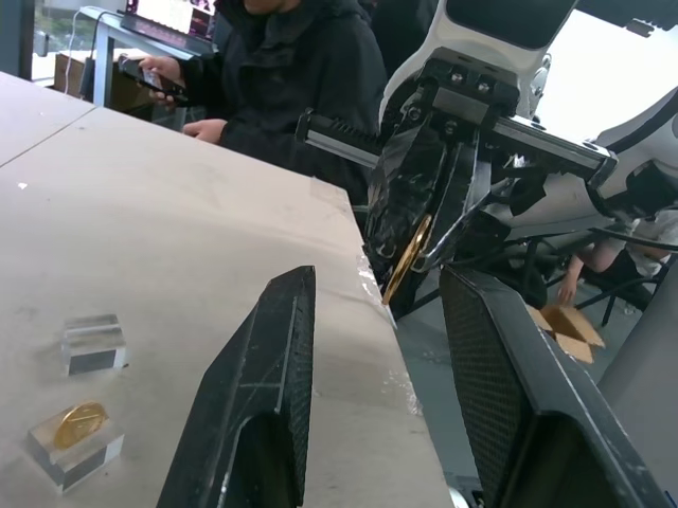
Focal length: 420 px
Give the depth of the point at <406, 474> relative to the camera.
[a] 43.8 cm
[b] 26.0 cm
Answer:
b
is the point at <136, 38> more distant from the lens than the point at <145, 463>
[a] No
[b] Yes
Answer:
b
Depth difference? the point at <70, 363> vs. the point at <428, 96>.
[a] 7.9 cm
[b] 4.1 cm
Answer:
a
How far does the point at <274, 328> lie from the point of view of this shot?
[a] 24.5 cm
[b] 10.5 cm
[c] 16.1 cm
[d] 6.9 cm
Answer:
d
How far apart, point to point, are the point at <428, 96> and the point at <557, 165>?
[a] 7.0 cm
[b] 12.2 cm
[c] 4.0 cm
Answer:
a
